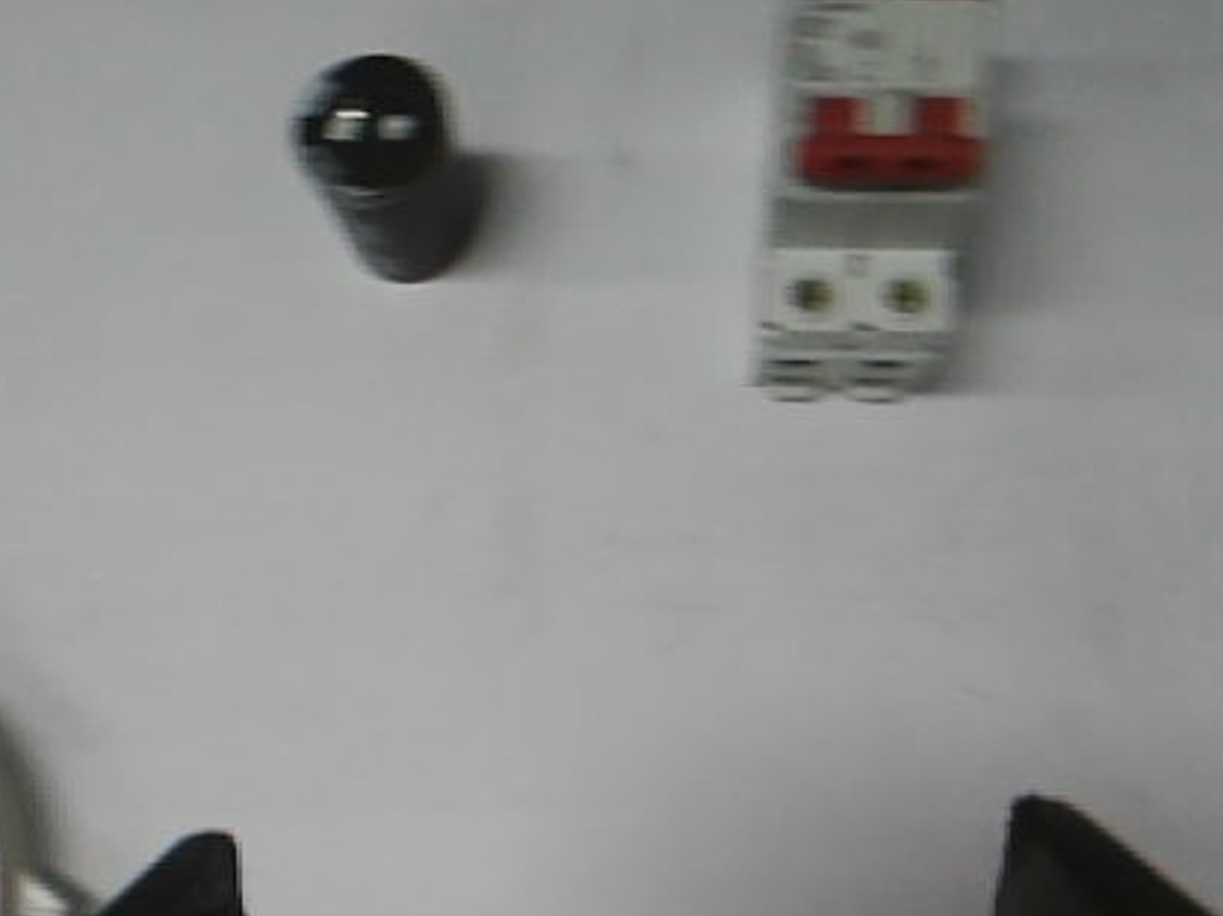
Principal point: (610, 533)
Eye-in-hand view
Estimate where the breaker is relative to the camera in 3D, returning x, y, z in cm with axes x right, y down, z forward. (4.6, -6.9, 25.1)
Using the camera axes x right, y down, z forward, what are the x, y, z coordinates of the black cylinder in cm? (-4.5, -7.2, 28.1)
